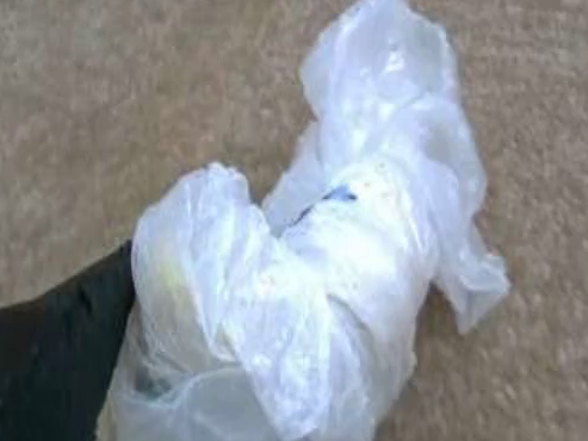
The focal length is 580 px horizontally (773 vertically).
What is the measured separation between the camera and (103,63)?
274 millimetres

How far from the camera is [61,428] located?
9.6cm

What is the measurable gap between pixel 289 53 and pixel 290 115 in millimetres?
35

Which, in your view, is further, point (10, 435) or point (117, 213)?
point (117, 213)

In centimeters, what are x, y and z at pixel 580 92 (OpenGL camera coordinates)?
(11.8, 4.0, -23.4)

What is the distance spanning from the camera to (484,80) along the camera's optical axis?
0.798 ft

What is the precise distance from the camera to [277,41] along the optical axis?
272 millimetres

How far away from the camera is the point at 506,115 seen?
0.756 ft

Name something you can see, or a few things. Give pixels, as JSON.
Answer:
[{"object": "crumpled white plastic wad", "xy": [296, 314]}]

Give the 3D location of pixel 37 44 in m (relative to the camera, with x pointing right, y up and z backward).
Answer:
(-0.122, 0.063, -0.289)

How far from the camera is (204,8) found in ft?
0.958

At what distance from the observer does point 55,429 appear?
0.307 ft

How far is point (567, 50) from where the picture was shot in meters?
0.249

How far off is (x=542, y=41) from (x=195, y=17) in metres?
0.162

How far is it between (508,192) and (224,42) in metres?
0.140

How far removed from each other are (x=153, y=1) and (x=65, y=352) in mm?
227
